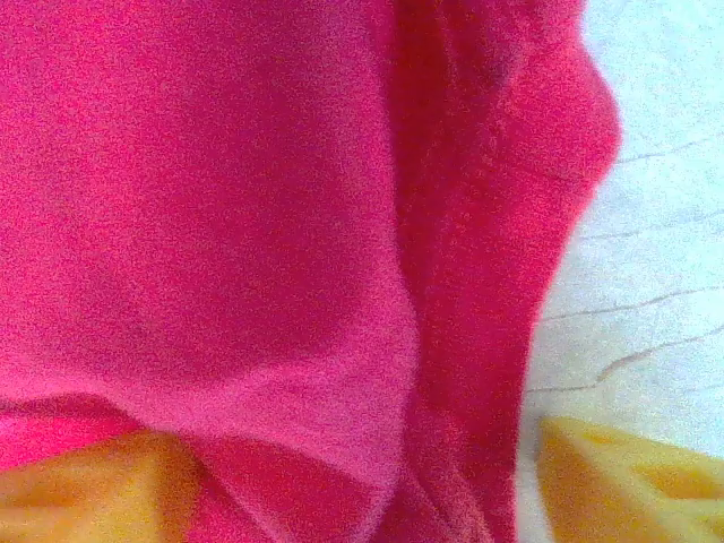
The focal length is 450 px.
Please tell me the depth of the spot at <536, 163> as seen from the camera. A rough figure will do. Write numbers in words.
Three inches.
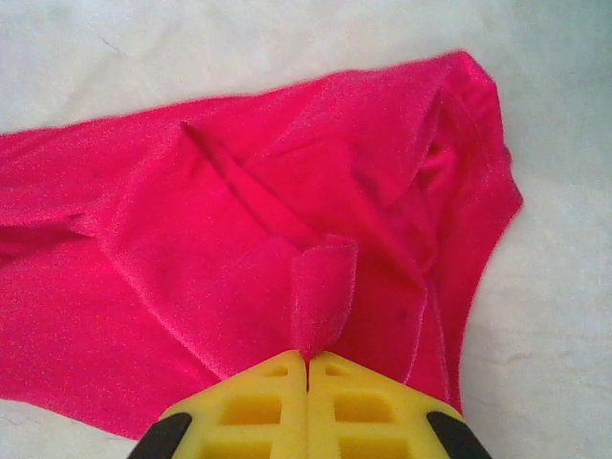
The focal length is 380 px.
Please tell me the depth of the spot at <562, 76> as seen from the camera. A rough figure will do. Write numbers in words.
Seven inches.
